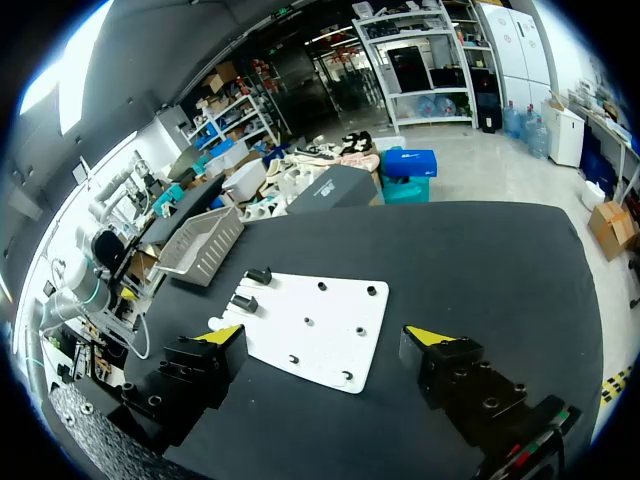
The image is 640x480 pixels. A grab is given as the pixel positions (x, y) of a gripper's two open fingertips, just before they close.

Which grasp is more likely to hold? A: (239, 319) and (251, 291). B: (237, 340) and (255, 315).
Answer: A

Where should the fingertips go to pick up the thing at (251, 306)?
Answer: [[238, 321], [257, 291]]

